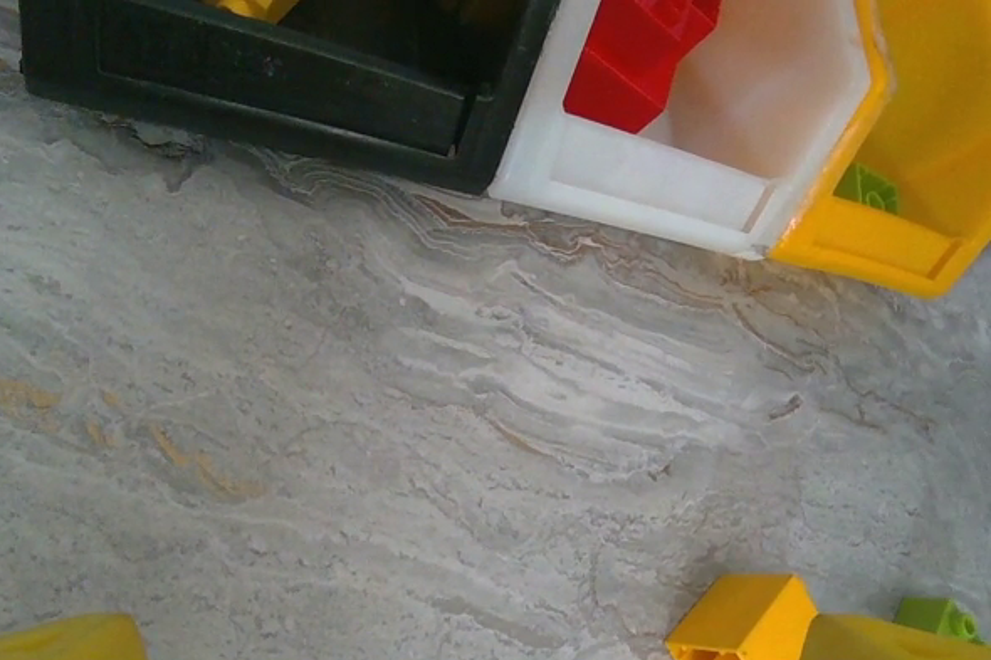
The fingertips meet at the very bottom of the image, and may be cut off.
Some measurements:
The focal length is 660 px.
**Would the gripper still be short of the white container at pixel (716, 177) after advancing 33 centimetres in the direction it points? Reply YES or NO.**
NO

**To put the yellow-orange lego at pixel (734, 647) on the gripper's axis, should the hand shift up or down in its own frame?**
To aim directly at the yellow-orange lego at pixel (734, 647), the end effector must shift, in its own frame, down.

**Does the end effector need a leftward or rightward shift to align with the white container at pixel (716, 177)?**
Right for the white container at pixel (716, 177).

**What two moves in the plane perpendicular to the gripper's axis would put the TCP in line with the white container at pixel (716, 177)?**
The sideways and vertical offset from the gripper's axis to the white container at pixel (716, 177) is 3.3 inches to the right and 1.8 inches up.

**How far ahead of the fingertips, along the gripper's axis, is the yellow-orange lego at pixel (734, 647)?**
The yellow-orange lego at pixel (734, 647) is 3.2 inches ahead.

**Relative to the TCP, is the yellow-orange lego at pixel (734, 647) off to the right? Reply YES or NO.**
YES

